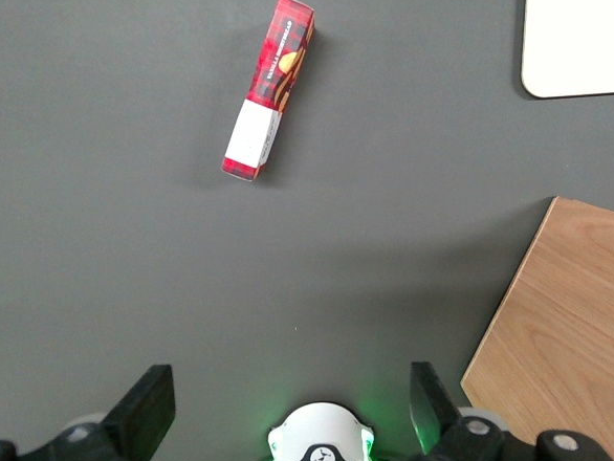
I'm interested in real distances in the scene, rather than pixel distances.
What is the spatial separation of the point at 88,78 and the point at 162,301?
34.3cm

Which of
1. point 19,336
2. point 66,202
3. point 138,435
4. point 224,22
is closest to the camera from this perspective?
point 138,435

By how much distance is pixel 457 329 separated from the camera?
66.1 cm

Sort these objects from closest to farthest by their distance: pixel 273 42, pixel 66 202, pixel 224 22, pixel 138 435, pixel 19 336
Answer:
pixel 138 435
pixel 273 42
pixel 224 22
pixel 66 202
pixel 19 336

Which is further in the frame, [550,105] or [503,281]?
[503,281]

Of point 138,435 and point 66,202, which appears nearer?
point 138,435

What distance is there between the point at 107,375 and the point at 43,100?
444 millimetres

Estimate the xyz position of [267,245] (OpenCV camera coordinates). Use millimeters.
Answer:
(-60, 24, 630)

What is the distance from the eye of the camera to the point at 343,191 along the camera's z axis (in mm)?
607

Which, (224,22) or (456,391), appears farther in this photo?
(456,391)

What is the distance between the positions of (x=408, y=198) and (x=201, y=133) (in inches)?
12.50

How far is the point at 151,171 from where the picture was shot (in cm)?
60.5

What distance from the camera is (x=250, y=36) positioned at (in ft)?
1.83

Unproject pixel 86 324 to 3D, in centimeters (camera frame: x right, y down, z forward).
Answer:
(-35.9, 15.3, 66.8)

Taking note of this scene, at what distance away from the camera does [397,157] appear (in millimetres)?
593

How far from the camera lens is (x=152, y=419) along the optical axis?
0.432 feet

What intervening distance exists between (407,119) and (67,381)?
2.298 feet

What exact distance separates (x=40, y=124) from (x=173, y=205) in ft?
0.70

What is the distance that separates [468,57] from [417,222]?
9.55 inches

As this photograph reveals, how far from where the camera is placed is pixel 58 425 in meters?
0.72

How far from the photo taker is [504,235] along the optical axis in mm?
620

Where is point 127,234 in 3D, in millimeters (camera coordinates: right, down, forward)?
(-275, 6, 629)

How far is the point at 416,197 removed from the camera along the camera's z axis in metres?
0.61
